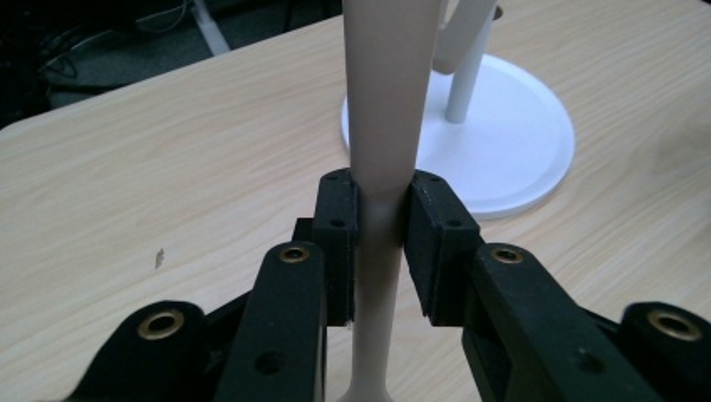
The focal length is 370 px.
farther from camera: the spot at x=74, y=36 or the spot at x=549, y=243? spot at x=74, y=36
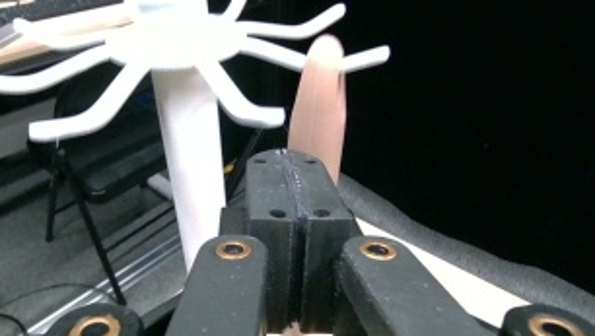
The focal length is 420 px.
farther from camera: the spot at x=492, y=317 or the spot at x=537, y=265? spot at x=537, y=265
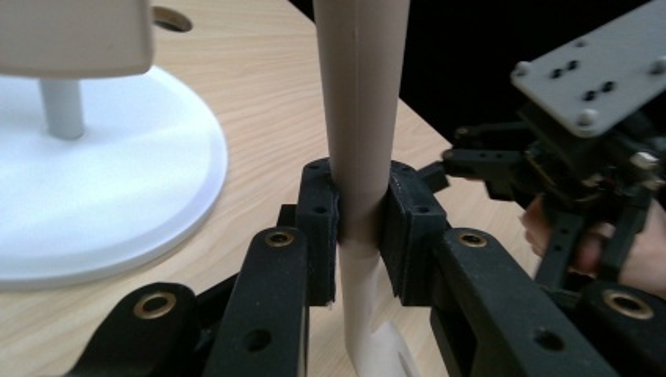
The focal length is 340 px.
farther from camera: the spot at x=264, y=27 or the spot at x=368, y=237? spot at x=264, y=27
